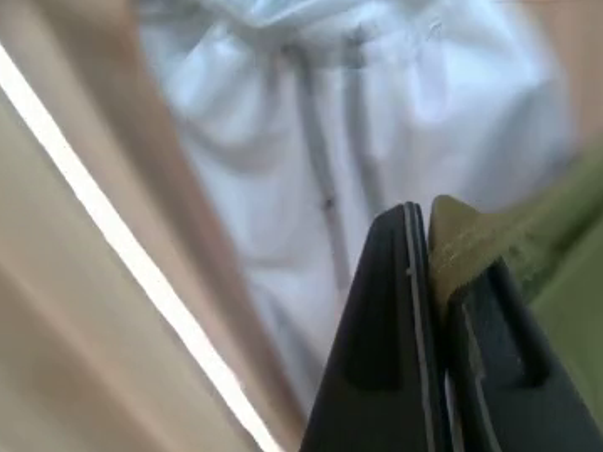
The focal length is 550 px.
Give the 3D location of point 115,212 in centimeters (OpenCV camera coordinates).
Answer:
(-17.6, -1.2, 56.2)

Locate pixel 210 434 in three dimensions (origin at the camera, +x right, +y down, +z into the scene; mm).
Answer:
(-124, 291, 781)

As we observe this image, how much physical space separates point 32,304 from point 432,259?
23.94 inches

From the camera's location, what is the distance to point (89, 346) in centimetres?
66.8

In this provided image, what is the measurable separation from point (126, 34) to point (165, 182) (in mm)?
137

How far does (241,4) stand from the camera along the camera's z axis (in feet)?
1.171

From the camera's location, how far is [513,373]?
0.258 ft

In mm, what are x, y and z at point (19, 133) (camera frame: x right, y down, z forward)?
(-236, -78, 509)

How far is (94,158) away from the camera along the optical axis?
20.77 inches

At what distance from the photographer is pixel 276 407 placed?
77.6 centimetres

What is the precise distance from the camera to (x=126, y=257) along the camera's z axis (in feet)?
1.953

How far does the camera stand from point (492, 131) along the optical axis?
9.28 inches

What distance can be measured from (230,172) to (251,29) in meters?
0.188

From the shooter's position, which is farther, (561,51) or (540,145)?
(561,51)

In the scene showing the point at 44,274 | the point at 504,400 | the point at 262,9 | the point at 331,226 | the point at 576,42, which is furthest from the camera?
the point at 576,42

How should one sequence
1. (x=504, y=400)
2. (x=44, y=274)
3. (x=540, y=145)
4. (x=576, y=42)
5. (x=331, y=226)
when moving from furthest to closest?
(x=576, y=42) > (x=44, y=274) > (x=331, y=226) > (x=540, y=145) > (x=504, y=400)

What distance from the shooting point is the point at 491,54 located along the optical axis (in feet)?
0.741

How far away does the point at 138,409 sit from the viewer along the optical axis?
737mm

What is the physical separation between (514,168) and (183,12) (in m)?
0.286

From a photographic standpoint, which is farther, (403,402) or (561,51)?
(561,51)

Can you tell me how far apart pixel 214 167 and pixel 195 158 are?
0.113ft

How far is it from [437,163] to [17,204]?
0.436m

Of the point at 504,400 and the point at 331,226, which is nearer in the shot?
the point at 504,400
